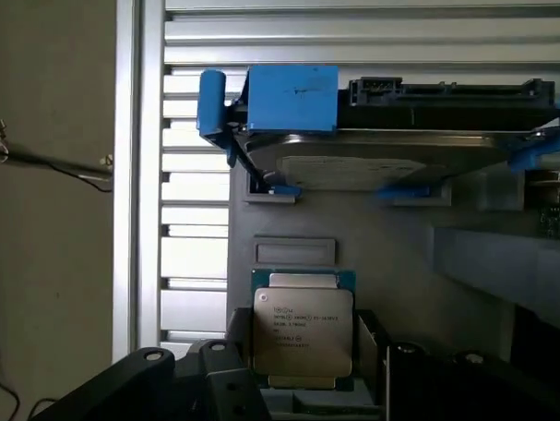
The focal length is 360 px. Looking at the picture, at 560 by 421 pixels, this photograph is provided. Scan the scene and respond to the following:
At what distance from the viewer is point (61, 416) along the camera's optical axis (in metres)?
0.070

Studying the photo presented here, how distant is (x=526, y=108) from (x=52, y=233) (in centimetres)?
129.3

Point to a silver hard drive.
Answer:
(395, 130)

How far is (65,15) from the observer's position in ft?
3.702

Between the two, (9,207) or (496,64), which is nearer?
(496,64)

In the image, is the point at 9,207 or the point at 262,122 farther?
the point at 9,207

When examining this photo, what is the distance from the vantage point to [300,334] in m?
0.139

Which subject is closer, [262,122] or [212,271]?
[262,122]

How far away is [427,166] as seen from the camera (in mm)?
152

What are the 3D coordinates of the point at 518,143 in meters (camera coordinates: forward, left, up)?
(0.117, -0.076, 0.021)

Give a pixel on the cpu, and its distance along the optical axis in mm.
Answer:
(303, 327), 139 mm

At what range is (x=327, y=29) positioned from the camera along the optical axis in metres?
0.267

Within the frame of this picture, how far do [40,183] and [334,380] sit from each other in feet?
4.172

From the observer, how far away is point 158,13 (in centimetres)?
27.1

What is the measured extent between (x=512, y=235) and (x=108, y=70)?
1.225 meters

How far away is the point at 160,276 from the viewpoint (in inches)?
10.63

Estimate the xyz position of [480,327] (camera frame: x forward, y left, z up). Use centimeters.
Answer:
(25.0, -13.9, -8.1)

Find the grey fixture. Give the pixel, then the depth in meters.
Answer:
(395,232), 0.255 meters

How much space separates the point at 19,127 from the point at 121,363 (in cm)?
134.4

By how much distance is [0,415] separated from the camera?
1.133 meters
